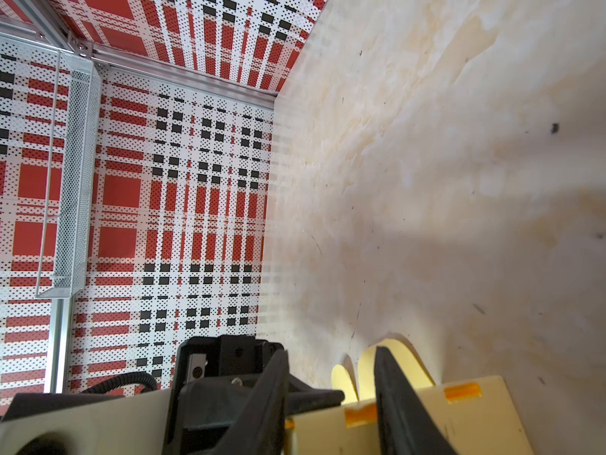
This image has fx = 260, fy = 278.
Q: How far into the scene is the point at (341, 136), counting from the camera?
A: ~29.1 centimeters.
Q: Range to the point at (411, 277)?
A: ~17.0 centimeters.
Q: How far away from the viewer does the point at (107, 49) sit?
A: ~61.6 centimeters.
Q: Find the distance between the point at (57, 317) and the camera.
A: ~61.5 centimeters.
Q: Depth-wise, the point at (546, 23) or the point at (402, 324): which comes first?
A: The point at (546, 23).
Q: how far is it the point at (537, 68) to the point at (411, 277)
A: ~12.3 centimeters.
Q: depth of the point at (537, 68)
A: ~10.2 centimeters.
